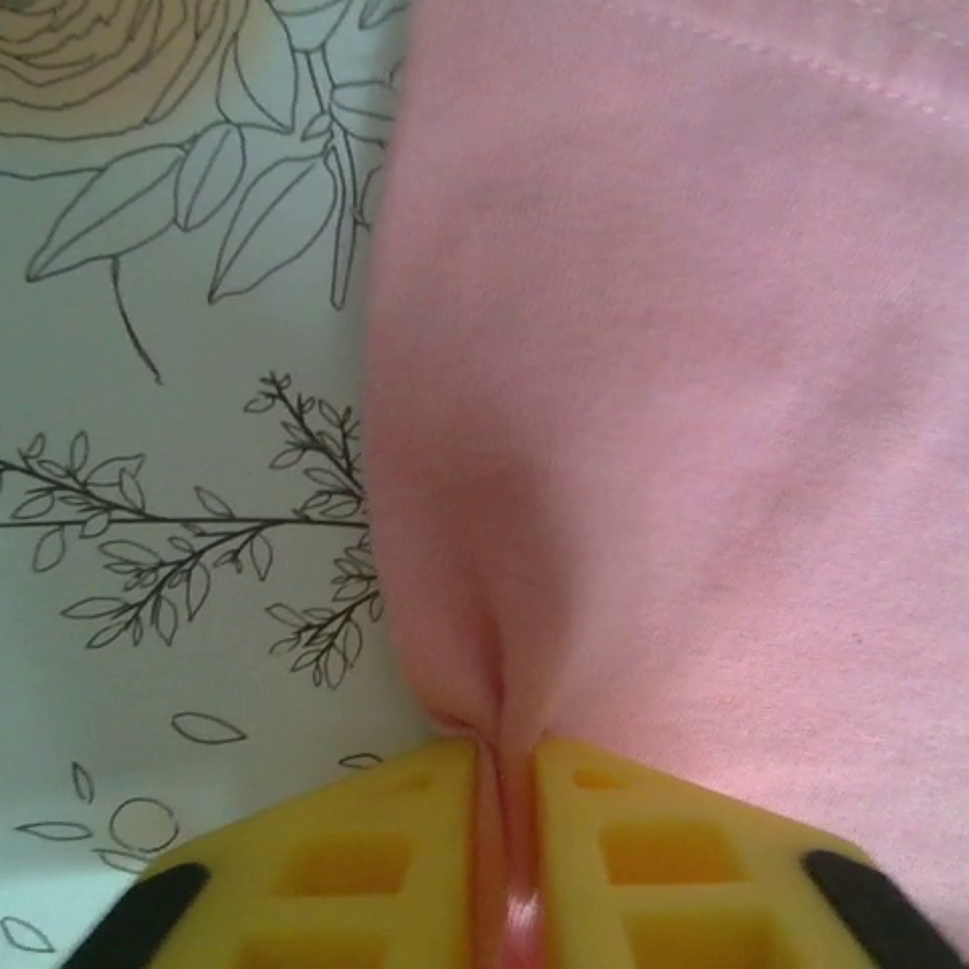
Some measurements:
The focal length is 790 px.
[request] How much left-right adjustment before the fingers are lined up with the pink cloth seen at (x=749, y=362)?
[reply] right 27 mm
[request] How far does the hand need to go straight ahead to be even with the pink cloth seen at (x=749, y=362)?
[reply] 15 mm
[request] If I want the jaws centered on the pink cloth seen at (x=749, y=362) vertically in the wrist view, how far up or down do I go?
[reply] up 46 mm
